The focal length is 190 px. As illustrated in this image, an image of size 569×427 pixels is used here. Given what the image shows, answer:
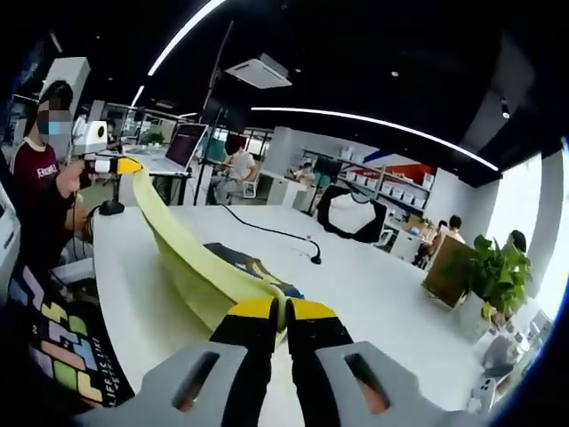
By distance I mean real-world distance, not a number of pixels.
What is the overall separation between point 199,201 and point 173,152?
150.3 centimetres

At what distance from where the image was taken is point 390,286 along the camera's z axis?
1.851 feet

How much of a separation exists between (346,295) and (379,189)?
4.870 meters

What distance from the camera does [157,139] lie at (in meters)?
2.337

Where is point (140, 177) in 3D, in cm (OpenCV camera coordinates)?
(-23.7, -5.9, 24.3)

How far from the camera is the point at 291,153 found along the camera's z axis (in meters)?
6.357

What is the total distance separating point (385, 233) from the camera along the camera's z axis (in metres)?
2.359

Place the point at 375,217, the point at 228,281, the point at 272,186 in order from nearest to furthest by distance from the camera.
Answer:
1. the point at 228,281
2. the point at 375,217
3. the point at 272,186

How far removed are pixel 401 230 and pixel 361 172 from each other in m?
3.082

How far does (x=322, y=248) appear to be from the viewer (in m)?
0.762

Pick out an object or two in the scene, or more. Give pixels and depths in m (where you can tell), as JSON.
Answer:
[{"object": "pale yellow-green cloth garment", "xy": [191, 267]}, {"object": "black cable", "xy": [271, 231]}, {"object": "patterned mat", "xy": [62, 342]}, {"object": "long white table", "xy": [373, 294], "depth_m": 0.495}]

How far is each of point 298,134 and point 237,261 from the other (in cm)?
640.3

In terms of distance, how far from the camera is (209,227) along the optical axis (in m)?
0.615

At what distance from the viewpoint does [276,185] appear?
3842 millimetres

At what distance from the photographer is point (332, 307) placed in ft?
1.294

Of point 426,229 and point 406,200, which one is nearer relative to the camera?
point 426,229

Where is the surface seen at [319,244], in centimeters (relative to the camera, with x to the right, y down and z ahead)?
(16.1, 13.6, 79.6)

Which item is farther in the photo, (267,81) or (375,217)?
(267,81)
